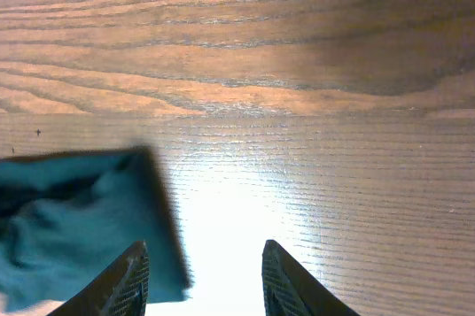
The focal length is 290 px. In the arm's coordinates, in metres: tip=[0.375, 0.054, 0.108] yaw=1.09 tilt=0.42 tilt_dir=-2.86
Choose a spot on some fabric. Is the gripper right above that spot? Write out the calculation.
Fabric: pixel (33, 222)
Spot straight below the gripper: (254, 186)
Error right in the image ~ -0.200 m
Error up in the image ~ -0.048 m
Image right, in the arm's axes = (cos(yaw), sin(yaw)) = (cos(1.09), sin(1.09)) = (0.462, 0.887)
Image up, in the arm's axes = (-sin(yaw), cos(yaw)) = (-0.887, 0.462)
Move = error right * image right + error up * image up = -0.200 * (0.462, 0.887) + (-0.048) * (-0.887, 0.462) = (-0.050, -0.200) m
Goal = tip + move = (0.375, 0.054) + (-0.050, -0.200) = (0.325, -0.146) m
Distance to move = sqrt((-0.050)**2 + (-0.200)**2) = 0.206 m
Lined up (within 0.02 m)? 0.206 >= 0.02, so no
